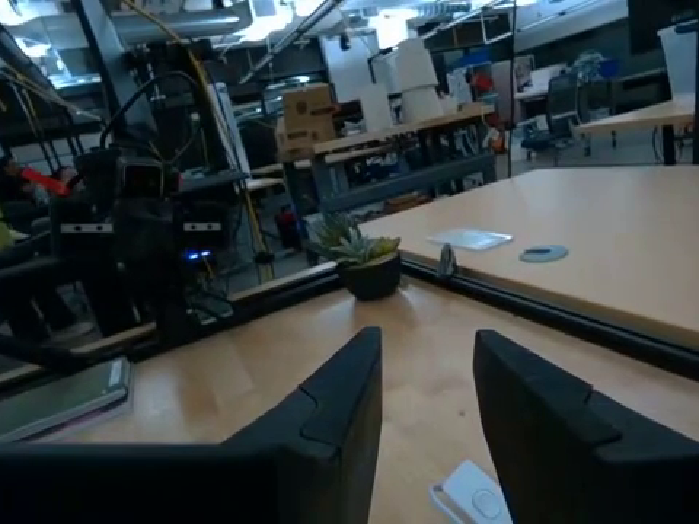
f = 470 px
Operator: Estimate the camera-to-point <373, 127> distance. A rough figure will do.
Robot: Point <373, 127> sits about 239 cm away.
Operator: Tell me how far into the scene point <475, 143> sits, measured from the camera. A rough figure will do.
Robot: It's about 292 cm away.
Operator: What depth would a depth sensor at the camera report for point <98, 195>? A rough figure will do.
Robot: The depth is 61 cm.
